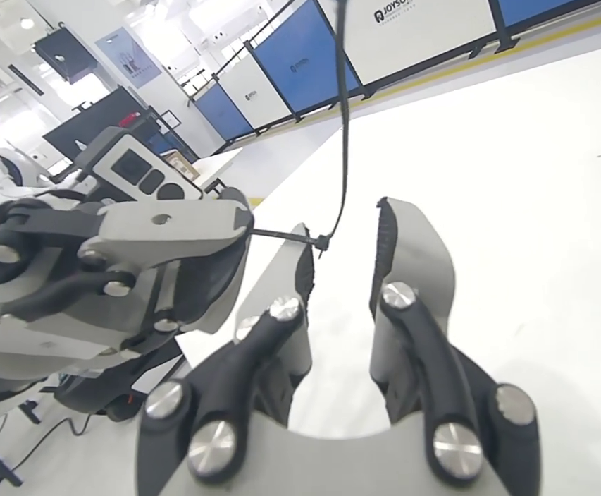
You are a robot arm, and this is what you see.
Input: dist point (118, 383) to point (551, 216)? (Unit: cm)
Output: ~187.1 centimetres
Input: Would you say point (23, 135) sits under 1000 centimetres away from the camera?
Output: yep
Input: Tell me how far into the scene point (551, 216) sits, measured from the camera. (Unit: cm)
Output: The depth is 22.8 centimetres.
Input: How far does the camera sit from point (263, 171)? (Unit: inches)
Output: Point (263, 171) sits about 134.9 inches away.
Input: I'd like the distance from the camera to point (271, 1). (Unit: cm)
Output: 495.3 centimetres.
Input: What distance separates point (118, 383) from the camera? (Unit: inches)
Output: 65.0 inches or so.
